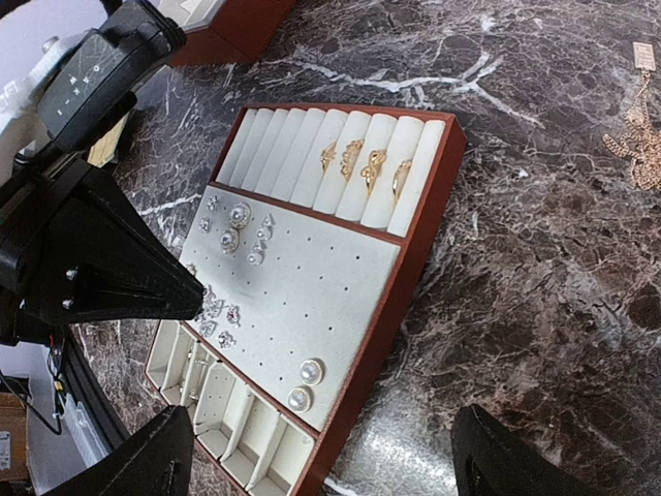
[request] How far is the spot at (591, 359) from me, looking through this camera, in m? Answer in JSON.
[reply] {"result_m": 0.104}
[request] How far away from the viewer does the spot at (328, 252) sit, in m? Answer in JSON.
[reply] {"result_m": 0.160}
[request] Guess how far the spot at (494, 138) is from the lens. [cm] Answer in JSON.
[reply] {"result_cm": 14.8}
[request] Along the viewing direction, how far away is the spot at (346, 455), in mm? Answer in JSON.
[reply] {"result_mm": 153}
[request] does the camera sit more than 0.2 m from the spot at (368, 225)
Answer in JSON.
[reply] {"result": false}
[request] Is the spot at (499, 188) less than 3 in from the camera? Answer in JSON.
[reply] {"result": false}
